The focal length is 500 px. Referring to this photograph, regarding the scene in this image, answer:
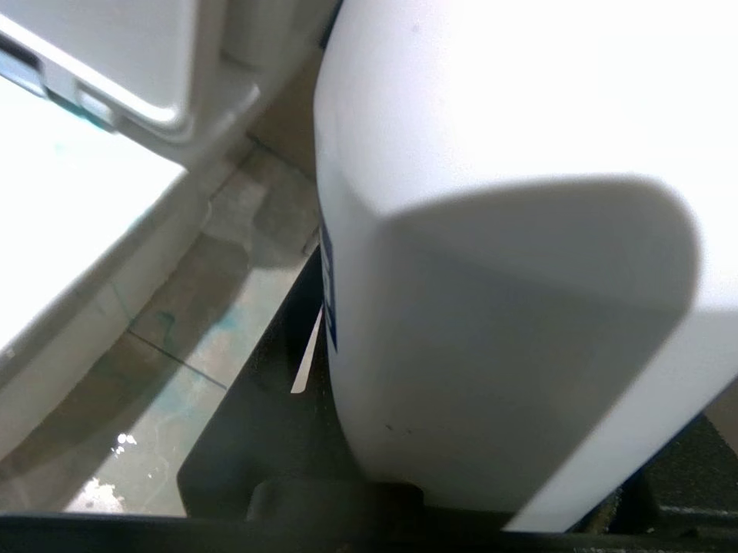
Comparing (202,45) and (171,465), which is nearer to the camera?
(202,45)

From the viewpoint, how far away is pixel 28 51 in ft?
0.96

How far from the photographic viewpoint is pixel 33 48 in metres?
0.28

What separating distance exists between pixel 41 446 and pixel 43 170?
0.46 m

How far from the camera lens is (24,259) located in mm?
293

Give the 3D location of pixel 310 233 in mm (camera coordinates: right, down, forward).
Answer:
(-99, -75, 851)

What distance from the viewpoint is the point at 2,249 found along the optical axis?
291 mm

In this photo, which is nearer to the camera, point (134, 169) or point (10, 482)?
point (134, 169)

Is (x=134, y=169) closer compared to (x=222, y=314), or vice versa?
(x=134, y=169)

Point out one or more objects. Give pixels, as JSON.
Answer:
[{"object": "white cleaner bottle", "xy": [525, 253]}]

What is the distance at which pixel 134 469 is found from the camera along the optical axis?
2.094 feet

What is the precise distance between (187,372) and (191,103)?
50.8 centimetres

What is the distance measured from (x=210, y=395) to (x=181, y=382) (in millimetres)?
43

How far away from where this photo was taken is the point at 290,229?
847 mm

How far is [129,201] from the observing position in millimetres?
323

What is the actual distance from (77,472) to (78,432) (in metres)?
0.05

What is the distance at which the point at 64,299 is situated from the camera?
0.29 meters

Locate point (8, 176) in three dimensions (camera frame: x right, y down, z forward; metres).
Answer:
(-0.213, -0.059, 0.302)
